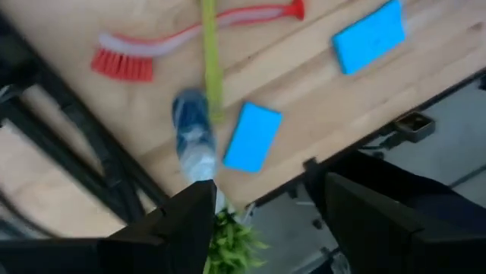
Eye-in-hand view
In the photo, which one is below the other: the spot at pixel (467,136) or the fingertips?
The fingertips

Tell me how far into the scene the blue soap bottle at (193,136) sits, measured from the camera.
227 mm

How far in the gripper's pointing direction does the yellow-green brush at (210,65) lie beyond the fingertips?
226 mm

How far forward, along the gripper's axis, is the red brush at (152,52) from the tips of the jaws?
197 mm

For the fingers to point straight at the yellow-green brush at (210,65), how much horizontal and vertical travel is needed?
Left 54 mm, up 38 mm

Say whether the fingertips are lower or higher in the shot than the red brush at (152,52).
Lower

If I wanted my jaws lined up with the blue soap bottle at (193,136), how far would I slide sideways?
Left 58 mm

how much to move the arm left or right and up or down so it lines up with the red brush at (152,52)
Left 116 mm, up 53 mm

